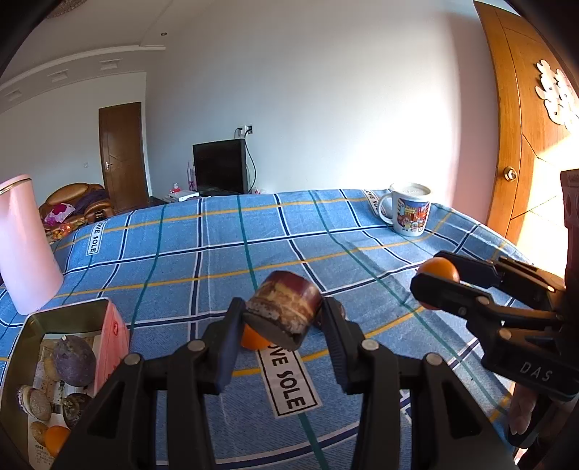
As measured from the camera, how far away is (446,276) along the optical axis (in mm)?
111

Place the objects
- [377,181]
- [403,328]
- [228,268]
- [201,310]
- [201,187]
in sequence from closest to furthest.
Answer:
[403,328] < [201,310] < [228,268] < [377,181] < [201,187]

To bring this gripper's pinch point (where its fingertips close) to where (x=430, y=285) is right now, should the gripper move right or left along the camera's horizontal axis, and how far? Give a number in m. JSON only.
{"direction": "right", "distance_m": 0.085}

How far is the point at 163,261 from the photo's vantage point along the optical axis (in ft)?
1.052

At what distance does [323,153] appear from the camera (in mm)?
1283

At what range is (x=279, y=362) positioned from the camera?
17.4 centimetres

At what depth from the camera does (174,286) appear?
0.268m

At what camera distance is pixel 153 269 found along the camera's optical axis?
0.301 metres

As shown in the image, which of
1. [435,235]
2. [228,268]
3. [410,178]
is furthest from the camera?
[410,178]

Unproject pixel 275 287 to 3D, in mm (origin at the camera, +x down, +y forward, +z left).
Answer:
(19, 104, 4)

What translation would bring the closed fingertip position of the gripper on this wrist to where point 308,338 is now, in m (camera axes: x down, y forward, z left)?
(0.052, 0.068, -0.025)

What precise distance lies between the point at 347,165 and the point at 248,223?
1025 mm

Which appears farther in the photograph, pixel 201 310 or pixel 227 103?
pixel 227 103

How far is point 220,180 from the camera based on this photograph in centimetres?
176.4

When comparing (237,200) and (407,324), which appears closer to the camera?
(407,324)

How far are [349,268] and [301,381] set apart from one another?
0.611 ft

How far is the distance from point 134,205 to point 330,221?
4400mm

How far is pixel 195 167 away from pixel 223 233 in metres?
1.912

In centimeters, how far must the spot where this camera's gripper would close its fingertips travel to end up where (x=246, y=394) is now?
8.6

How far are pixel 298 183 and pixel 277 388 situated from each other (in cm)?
145.5

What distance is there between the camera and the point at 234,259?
333mm

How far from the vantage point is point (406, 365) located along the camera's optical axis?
0.067 metres

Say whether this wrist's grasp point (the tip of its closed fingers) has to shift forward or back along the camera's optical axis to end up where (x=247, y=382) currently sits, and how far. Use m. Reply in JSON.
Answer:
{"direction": "forward", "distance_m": 0.023}

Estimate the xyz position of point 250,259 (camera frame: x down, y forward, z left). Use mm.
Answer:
(18, 331, 49)

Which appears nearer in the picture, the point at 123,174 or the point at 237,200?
the point at 237,200

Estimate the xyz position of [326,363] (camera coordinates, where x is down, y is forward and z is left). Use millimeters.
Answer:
(101, 171, -38)

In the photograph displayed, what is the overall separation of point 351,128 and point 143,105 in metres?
4.101
